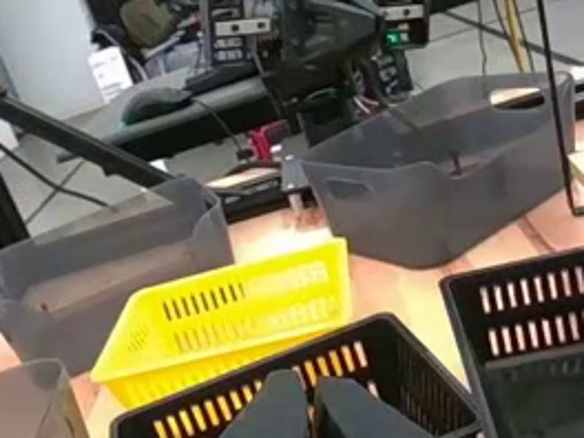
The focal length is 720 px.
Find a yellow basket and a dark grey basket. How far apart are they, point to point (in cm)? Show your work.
Yellow basket: pixel (220, 317), depth ≈ 50.2 cm
Dark grey basket: pixel (425, 178), depth ≈ 50.5 cm
Gap in the image plane ≈ 17.5 cm
Depth gap = 50.5 − 50.2 = 0.3 cm
Distance = √(gap in the image plane² + depth gap²) = √(17.5² + 0.3²) = 17.5 cm
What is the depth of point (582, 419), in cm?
34.6
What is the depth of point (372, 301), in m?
0.507
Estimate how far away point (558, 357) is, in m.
0.392
